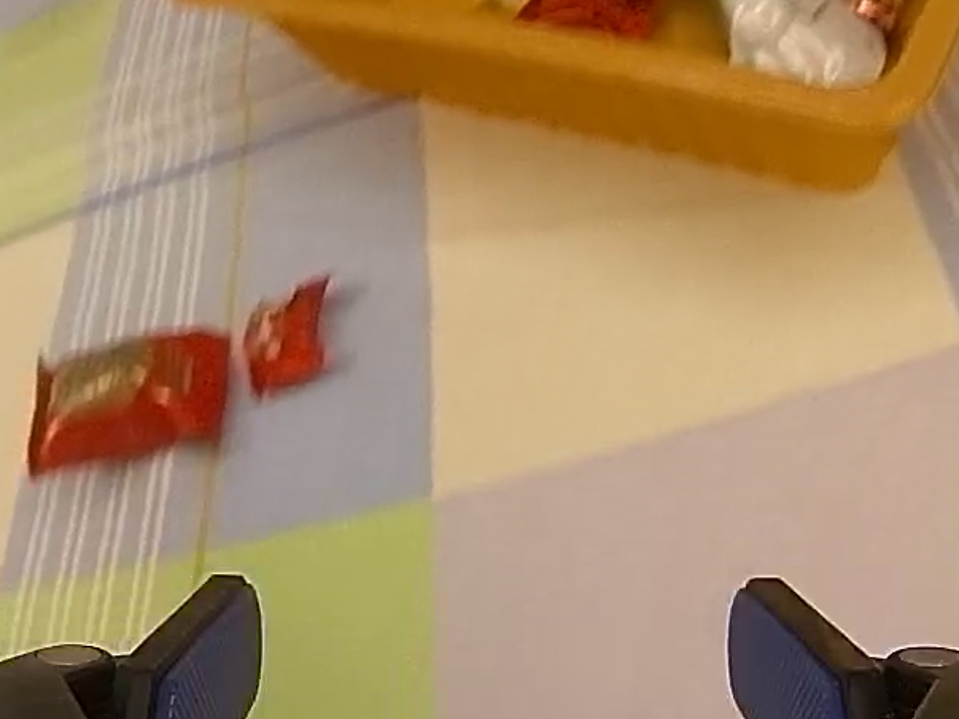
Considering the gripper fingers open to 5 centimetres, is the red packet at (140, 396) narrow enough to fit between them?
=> yes
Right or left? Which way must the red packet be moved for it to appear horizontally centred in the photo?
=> right
